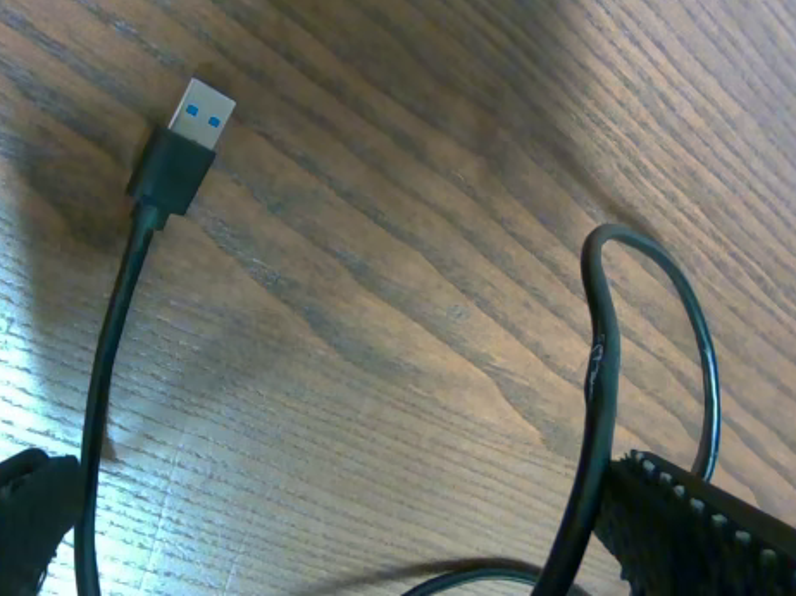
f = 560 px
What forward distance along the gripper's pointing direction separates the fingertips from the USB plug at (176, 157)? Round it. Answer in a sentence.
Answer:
In the pointing direction, the distance still to close between the jaws and the USB plug at (176, 157) is 0.06 m.
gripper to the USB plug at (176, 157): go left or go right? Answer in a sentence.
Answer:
The USB plug at (176, 157) is positioned to the gripper's left.
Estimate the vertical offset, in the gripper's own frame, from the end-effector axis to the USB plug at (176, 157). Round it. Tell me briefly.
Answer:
Go 0.04 m up.
